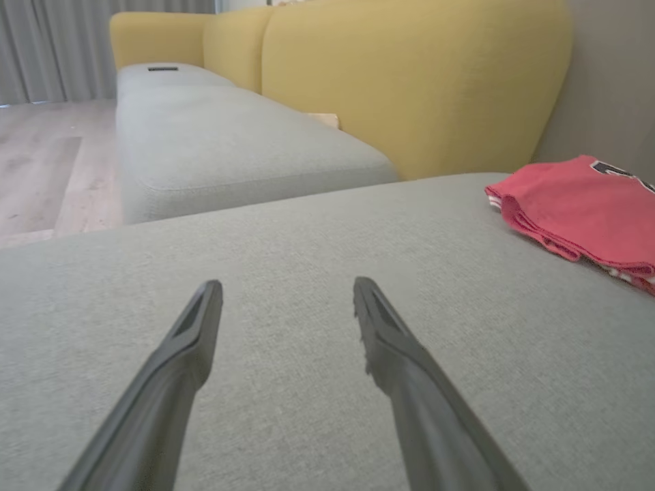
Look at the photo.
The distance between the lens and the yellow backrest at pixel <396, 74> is 785 mm.
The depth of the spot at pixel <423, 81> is 722 mm.
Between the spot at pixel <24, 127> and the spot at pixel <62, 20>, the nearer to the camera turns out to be the spot at pixel <24, 127>.
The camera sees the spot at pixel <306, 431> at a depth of 167 mm.
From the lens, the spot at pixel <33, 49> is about 2509 mm away.
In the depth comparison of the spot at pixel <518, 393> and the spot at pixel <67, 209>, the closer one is the spot at pixel <518, 393>.
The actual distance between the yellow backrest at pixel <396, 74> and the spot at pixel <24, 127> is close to 2517 mm.
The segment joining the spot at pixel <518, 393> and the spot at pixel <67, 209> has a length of 1405 mm.
